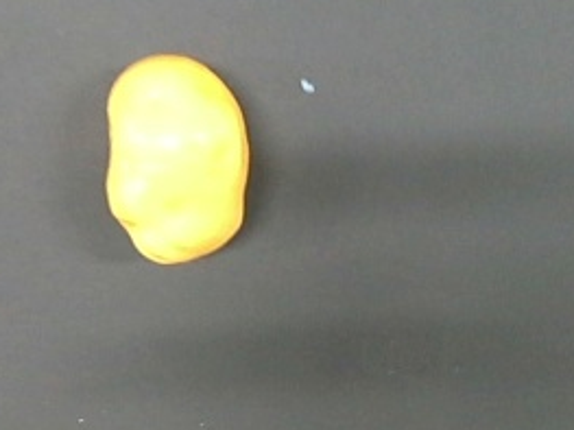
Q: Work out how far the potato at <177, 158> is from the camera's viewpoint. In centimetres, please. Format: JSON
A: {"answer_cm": 36.8}
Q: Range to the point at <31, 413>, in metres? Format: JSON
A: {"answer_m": 0.437}
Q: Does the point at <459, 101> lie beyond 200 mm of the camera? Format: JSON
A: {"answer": true}
